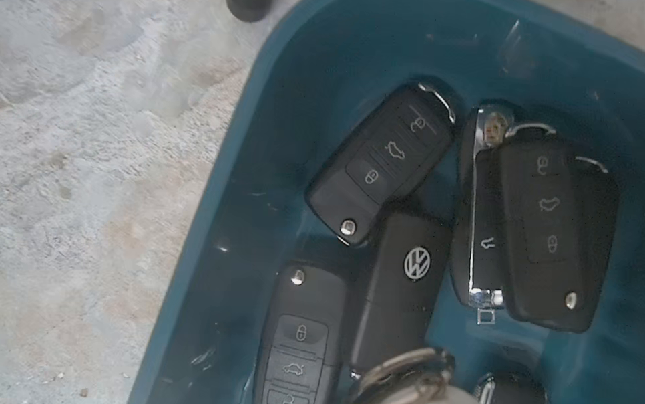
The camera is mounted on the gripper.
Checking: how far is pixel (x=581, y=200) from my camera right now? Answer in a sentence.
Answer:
Pixel (x=581, y=200) sits 16.7 cm from the camera.
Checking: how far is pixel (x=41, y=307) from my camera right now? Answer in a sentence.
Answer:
Pixel (x=41, y=307) sits 23.7 cm from the camera.
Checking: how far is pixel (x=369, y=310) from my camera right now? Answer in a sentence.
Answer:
Pixel (x=369, y=310) sits 17.9 cm from the camera.
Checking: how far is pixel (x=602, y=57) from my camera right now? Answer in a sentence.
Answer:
Pixel (x=602, y=57) sits 12.7 cm from the camera.
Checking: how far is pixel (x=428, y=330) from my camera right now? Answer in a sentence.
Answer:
Pixel (x=428, y=330) sits 19.8 cm from the camera.
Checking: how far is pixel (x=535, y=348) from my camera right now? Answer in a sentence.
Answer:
Pixel (x=535, y=348) sits 18.7 cm from the camera.
